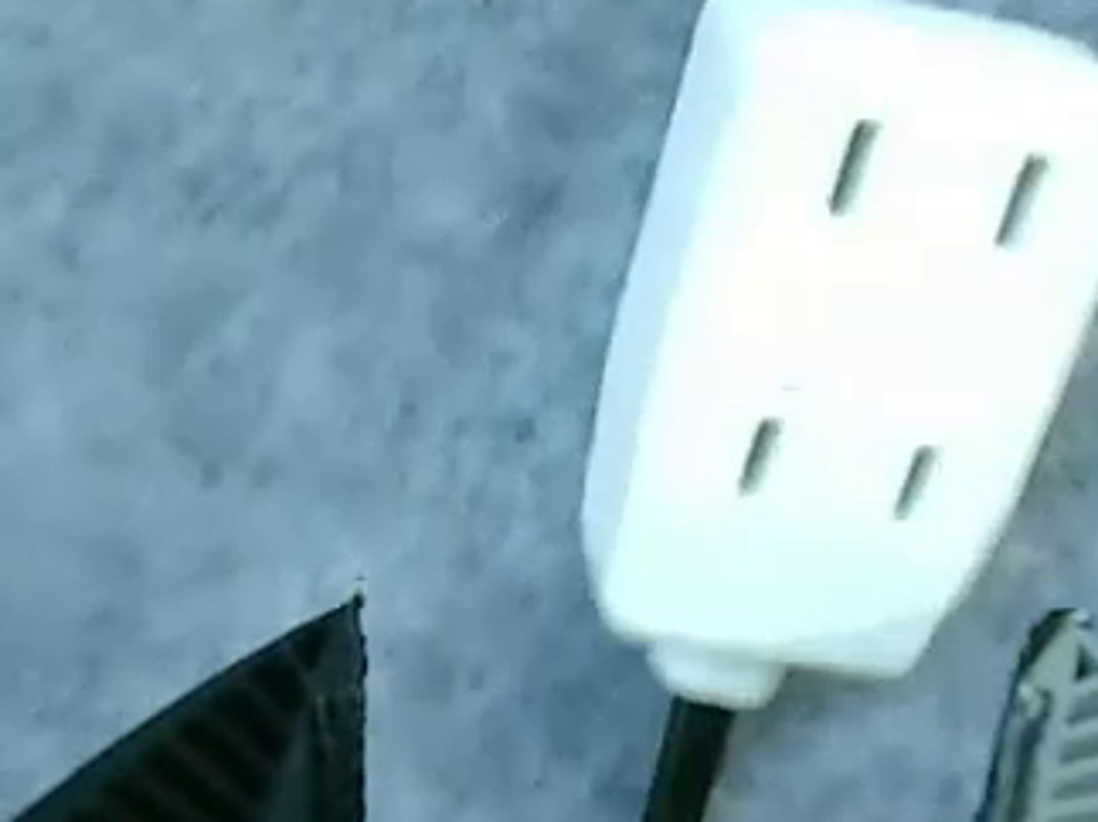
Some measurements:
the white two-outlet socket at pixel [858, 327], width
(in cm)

Probably around 3.4 centimetres.

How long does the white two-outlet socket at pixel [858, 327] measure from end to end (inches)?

around 2.3 inches

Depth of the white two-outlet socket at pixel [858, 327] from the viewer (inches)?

Around 4.4 inches.

